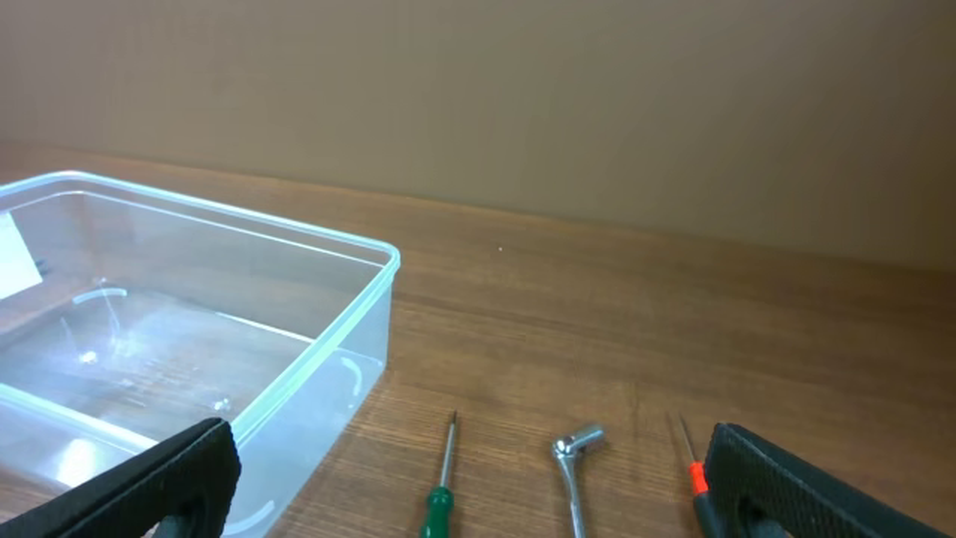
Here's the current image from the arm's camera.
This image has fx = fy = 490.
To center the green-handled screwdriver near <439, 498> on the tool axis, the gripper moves 19 mm left and 155 mm down.
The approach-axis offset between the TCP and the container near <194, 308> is 276 mm.
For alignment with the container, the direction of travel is left.
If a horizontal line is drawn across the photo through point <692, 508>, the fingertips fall above it.
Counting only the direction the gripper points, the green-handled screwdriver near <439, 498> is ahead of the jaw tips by 117 mm.
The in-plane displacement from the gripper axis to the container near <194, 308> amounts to 233 mm left and 126 mm down.
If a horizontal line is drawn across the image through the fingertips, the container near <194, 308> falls above it.
